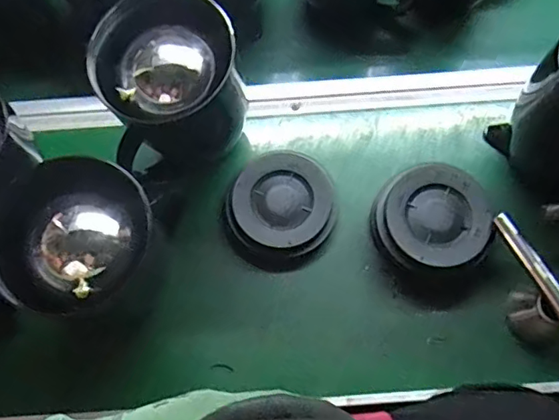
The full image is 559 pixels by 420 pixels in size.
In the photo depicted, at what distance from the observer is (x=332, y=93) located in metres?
0.67

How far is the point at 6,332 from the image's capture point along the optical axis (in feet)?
1.89

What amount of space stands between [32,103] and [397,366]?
1.724ft

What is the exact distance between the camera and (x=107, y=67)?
0.49 meters

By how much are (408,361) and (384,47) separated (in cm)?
39.0

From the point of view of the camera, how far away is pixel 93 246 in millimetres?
436

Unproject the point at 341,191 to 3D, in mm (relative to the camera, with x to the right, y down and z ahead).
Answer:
(71, -21, 616)

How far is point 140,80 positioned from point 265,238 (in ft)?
0.68

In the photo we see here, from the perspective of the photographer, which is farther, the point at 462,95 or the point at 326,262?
the point at 462,95

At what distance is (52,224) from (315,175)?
27.9 cm

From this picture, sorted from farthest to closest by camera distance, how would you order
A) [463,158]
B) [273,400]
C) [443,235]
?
[463,158] → [443,235] → [273,400]

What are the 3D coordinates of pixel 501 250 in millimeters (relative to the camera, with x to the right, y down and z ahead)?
(240, 44, 577)

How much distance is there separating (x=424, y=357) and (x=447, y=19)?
402 mm

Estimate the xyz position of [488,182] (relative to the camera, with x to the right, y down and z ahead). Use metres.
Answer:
(0.237, -0.031, 0.606)

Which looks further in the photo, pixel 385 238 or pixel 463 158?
pixel 463 158

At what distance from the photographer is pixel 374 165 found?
0.62 m

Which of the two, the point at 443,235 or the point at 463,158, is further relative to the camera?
the point at 463,158

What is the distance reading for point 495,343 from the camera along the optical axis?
564mm

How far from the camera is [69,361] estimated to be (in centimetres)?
61.1

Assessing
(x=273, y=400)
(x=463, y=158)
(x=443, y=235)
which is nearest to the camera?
(x=273, y=400)

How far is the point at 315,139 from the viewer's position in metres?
0.64

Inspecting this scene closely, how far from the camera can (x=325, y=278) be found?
0.59 metres

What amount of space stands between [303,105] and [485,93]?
0.22m
